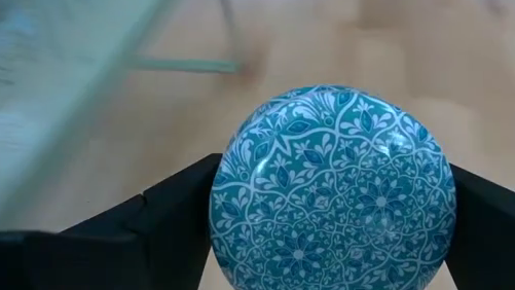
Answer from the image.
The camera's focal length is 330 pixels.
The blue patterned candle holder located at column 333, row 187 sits 1.3 in from the gripper's fingertips.
